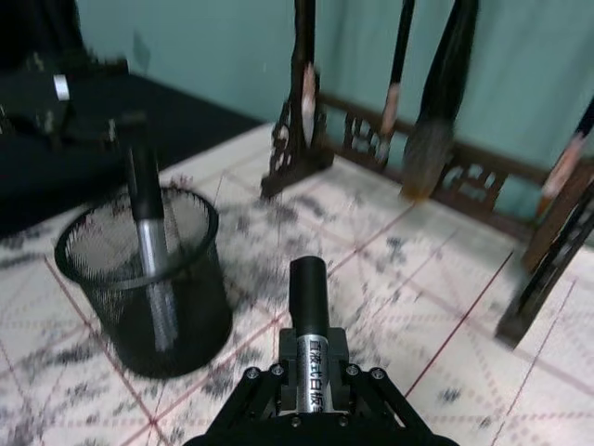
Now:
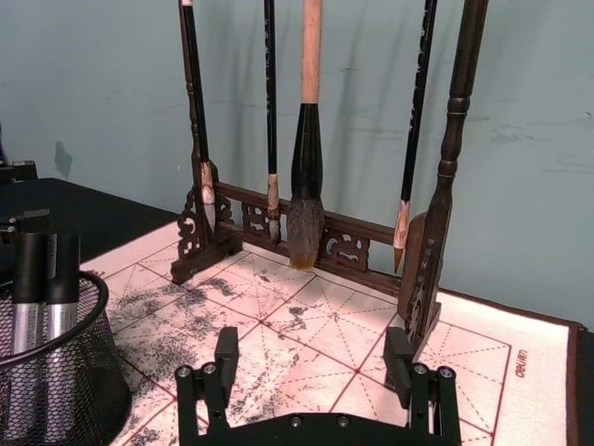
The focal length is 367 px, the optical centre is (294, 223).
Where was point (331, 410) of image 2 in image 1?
[435, 356]
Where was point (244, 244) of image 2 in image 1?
[335, 159]
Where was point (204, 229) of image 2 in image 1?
[298, 141]
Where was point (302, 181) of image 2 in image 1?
[436, 99]
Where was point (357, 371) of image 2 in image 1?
[464, 317]
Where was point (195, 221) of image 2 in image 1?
[289, 133]
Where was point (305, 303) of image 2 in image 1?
[405, 234]
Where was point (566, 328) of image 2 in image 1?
out of view
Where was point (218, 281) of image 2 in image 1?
[309, 199]
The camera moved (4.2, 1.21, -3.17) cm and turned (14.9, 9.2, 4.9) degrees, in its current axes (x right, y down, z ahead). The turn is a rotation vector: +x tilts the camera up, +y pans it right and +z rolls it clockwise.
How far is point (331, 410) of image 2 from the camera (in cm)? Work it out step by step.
Same point in image 1: (435, 356)
Lens distortion: small
Corrected for the turn = (435, 356) rotated by (-14.9, -9.2, -4.9) degrees = (400, 455)
Disparity in x = 400 - 331 = 69 px
Pixels from centre = 400 - 294 = 106 px
Depth = (focal length * move right - pixels from centre * move ahead) / disparity = (367 * 4.2 - 106 * (-3.17)) / 69 = (1541.4 - (-336.02)) / 69 = 1877.42 / 69 = 27.2 cm
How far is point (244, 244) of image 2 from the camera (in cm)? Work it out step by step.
Same point in image 1: (335, 159)
Lens distortion: small
Corrected for the turn = (335, 159) rotated by (-14.9, -9.2, -4.9) degrees = (274, 255)
Disparity in x = 274 - 244 = 30 px
Pixels from centre = 274 - 294 = -20 px
Depth = (focal length * move right - pixels from centre * move ahead) / disparity = (367 * 4.2 - (-20) * (-3.17)) / 30 = (1541.4 - 63.4) / 30 = 1478 / 30 = 49.3 cm
